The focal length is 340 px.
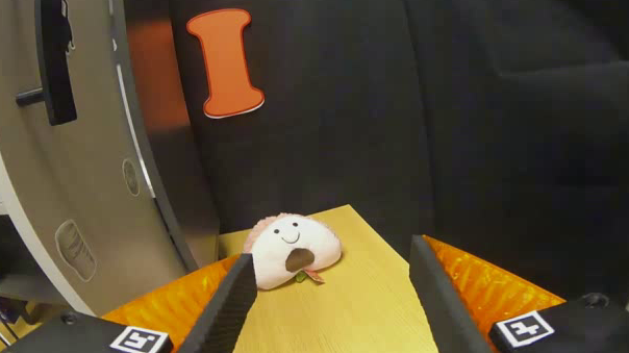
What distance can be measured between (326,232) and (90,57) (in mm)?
605

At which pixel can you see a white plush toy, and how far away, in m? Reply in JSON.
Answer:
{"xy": [298, 247], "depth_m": 0.702}

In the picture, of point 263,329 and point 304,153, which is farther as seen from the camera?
point 304,153

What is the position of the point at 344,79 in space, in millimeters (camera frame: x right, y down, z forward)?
(90, -327, 955)

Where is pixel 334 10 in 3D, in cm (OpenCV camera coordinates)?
(6.1, -56.0, 88.4)

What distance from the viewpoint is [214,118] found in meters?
0.90

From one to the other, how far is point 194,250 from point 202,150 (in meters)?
0.49

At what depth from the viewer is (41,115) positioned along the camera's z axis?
0.19 m

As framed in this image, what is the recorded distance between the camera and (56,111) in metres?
0.16

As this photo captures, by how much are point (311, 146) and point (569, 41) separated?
0.80m

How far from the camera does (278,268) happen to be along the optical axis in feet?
2.25

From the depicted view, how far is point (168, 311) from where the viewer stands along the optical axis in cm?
10.2

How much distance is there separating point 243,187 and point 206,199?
25.1cm

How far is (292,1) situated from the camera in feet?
2.78

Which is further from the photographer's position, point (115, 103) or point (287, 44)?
point (287, 44)

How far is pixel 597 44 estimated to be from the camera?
51.8 cm

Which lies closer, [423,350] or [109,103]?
[109,103]

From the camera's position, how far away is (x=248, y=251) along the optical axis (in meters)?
0.69
